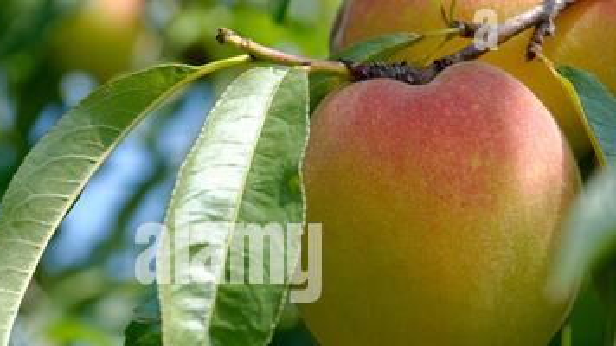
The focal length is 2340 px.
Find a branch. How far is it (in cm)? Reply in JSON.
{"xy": [281, 56], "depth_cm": 56.4}
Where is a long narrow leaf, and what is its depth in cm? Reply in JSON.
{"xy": [42, 220], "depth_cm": 55.0}
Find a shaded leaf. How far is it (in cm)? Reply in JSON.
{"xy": [210, 303], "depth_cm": 50.5}
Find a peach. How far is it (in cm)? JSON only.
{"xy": [438, 225], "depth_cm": 54.1}
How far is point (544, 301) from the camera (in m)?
0.552
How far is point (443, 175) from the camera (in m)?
0.542
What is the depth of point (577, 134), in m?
0.589
